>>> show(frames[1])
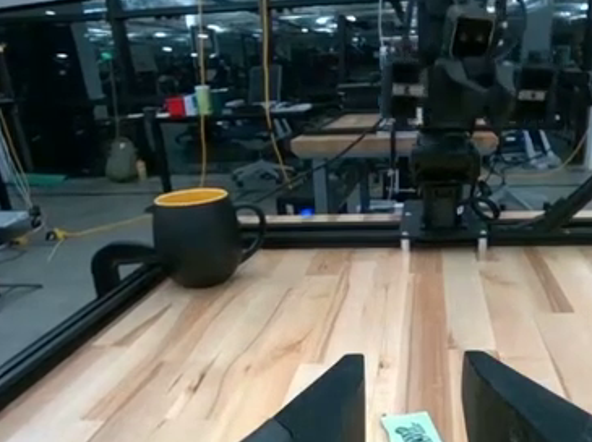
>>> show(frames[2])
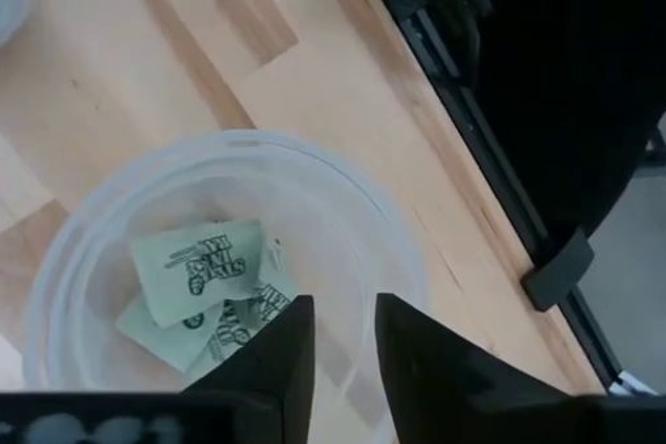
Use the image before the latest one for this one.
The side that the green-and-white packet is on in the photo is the right.
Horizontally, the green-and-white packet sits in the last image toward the left.
